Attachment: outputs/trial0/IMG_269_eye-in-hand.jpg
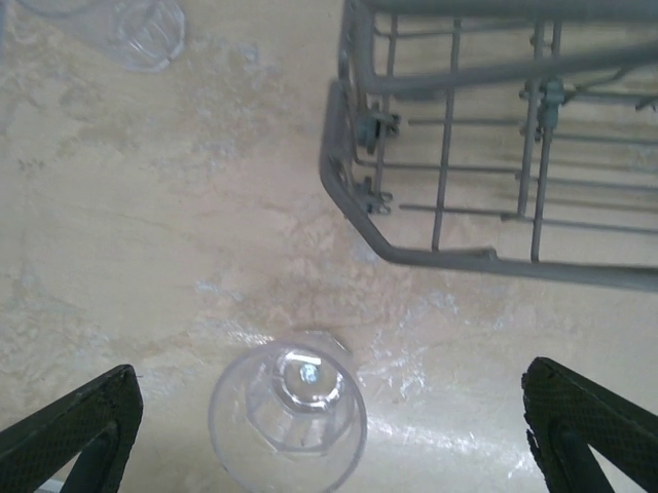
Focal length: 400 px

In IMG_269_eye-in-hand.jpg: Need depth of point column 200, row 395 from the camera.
From the lens, point column 200, row 395 is about 12.0 inches away.
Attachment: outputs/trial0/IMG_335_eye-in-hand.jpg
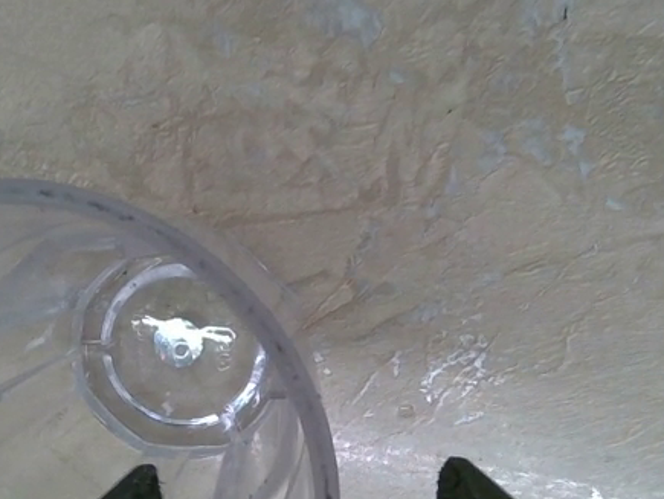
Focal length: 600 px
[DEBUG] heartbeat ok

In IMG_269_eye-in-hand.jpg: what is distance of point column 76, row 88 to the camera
In camera coordinates, point column 76, row 88 has a depth of 12.9 inches.
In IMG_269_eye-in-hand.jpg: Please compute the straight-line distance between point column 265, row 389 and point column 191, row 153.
The Euclidean distance from point column 265, row 389 to point column 191, row 153 measures 7.5 inches.
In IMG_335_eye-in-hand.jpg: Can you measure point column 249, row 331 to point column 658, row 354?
The actual distance between point column 249, row 331 and point column 658, row 354 is close to 4.3 inches.
